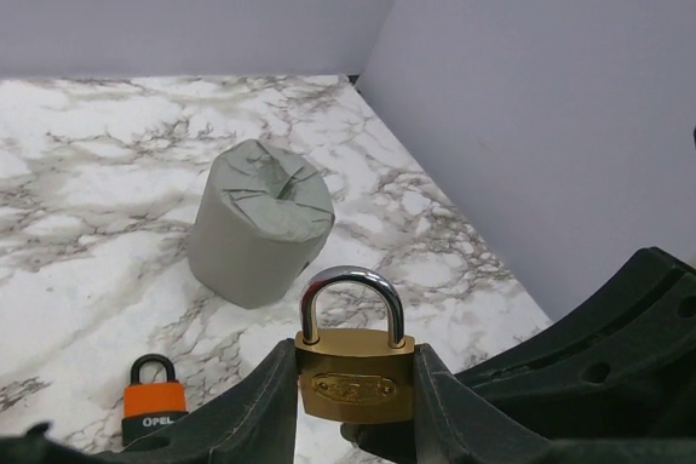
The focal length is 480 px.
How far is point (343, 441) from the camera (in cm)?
42.2
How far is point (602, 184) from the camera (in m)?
0.614
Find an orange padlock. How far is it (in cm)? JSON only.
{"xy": [153, 406], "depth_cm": 34.4}
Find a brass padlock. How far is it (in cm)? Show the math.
Location: (355, 370)
Edges: (295, 345), (414, 345)
Size in pixels = 414 - 295 = 119 px
Physical size ≈ 3.5 cm
Distance from the camera = focal length * physical size / size in pixels = 480 * 3.5 / 119 = 14.1 cm
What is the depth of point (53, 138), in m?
0.458
